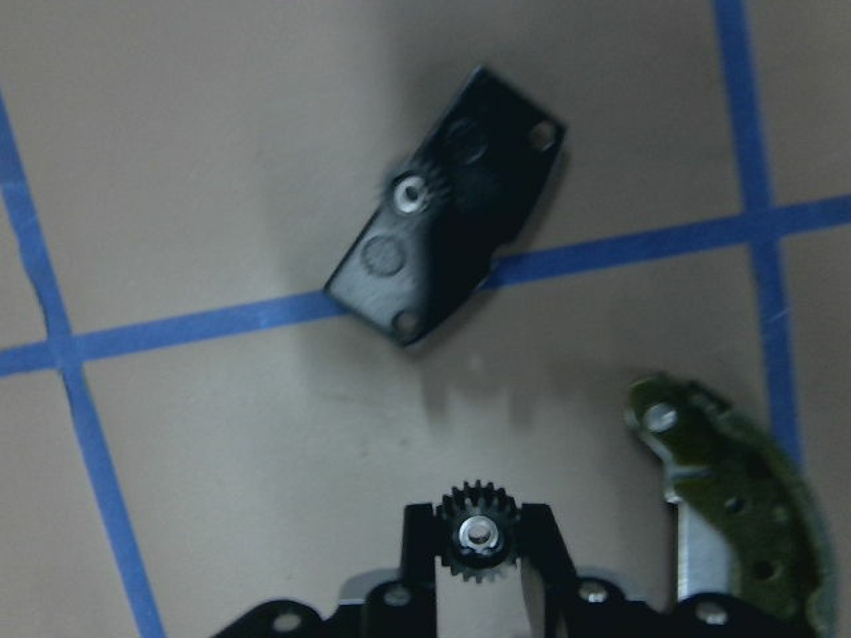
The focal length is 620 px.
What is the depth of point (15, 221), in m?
0.20
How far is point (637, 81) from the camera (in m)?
0.20
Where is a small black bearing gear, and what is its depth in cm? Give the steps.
Location: (480, 515)
Endpoints: (446, 534), (515, 528)
Size in pixels = sqrt((515 - 446)^2 + (534 - 528)^2) = 69 px
Real size: about 1.6 cm
Depth = focal length * real size / size in pixels = 620 * 1.6 / 69 = 14.4 cm
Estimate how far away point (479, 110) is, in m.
0.19
